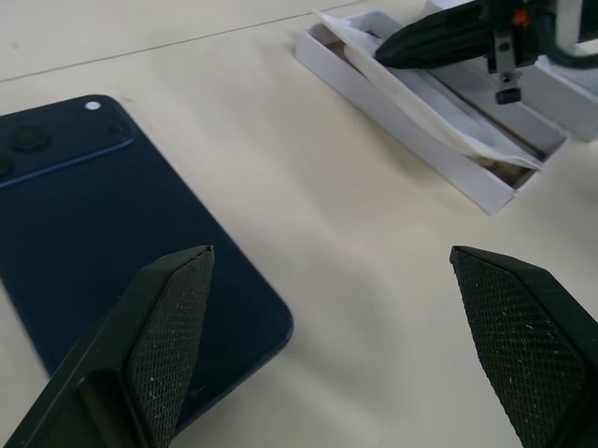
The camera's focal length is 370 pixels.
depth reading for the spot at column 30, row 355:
4.8 inches
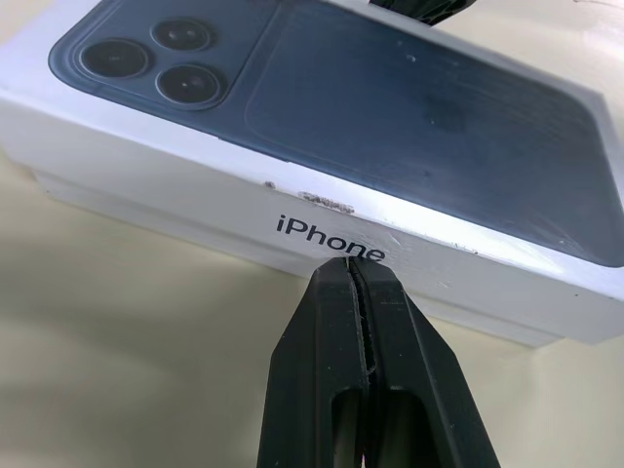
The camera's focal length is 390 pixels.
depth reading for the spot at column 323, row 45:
4.6 inches
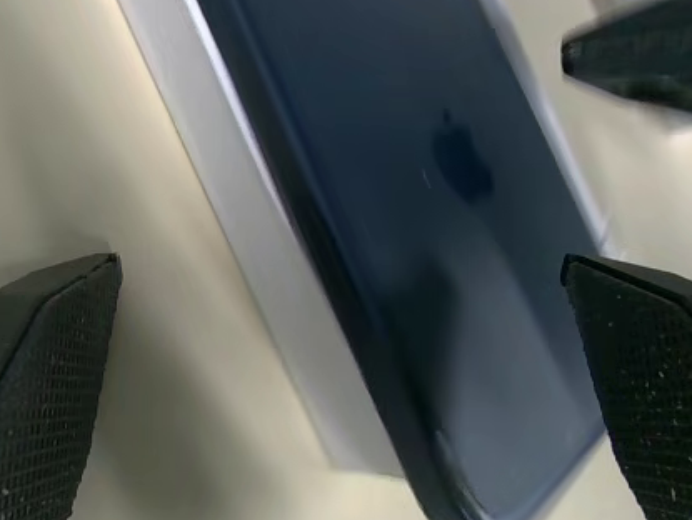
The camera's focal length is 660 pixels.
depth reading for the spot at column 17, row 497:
2.5 inches
